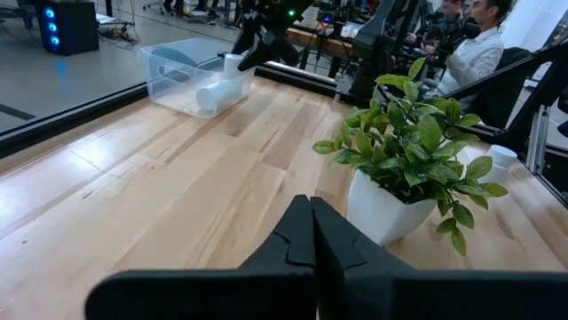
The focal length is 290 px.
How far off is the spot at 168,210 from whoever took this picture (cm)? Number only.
30

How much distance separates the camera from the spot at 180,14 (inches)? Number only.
206

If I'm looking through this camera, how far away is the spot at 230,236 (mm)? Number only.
289

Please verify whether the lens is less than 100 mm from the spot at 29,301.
No.

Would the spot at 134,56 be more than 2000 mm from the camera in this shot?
Yes.

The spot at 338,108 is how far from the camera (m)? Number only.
0.68

